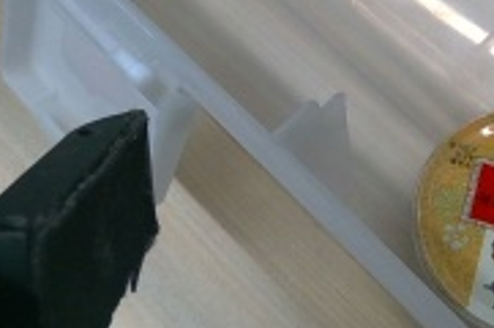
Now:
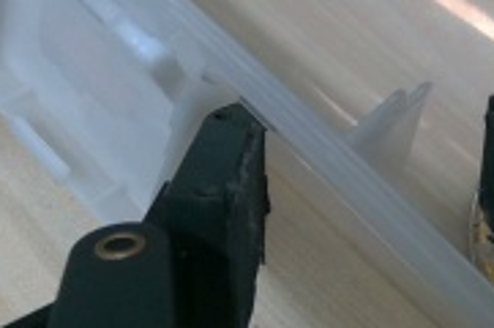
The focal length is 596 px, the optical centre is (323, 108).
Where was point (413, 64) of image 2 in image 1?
[375, 72]
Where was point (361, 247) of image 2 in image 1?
[326, 224]
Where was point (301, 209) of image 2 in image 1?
[277, 192]
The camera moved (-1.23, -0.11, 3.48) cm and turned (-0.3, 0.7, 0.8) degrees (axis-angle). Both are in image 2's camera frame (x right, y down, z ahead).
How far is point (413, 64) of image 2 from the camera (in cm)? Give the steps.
Same point in image 1: (375, 72)
Lens distortion: small
Corrected for the turn = (375, 72) rotated by (0.3, -0.7, -0.8) degrees = (367, 68)
Parallax in x = 367 - 413 = -46 px
Pixels from centre = 367 - 323 = 44 px
Depth = (focal length × move right - pixels from centre × move ahead) / parallax = (596 × (-1.23) - 44 × 3.48) / (-46) = (-733.08 - 153.12) / (-46) = -886.2 / (-46) = 19.3 cm
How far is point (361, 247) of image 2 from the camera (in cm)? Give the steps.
Same point in image 1: (326, 224)
Lens distortion: small
Corrected for the turn = (326, 224) rotated by (0.3, -0.7, -0.8) degrees = (320, 221)
Parallax in x = 320 - 361 = -41 px
Pixels from centre = 320 - 323 = -3 px
Depth = (focal length × move right - pixels from centre × move ahead) / parallax = (596 × (-1.23) - (-3) × 3.48) / (-41) = (-733.08 - (-10.44)) / (-41) = -722.64 / (-41) = 17.6 cm
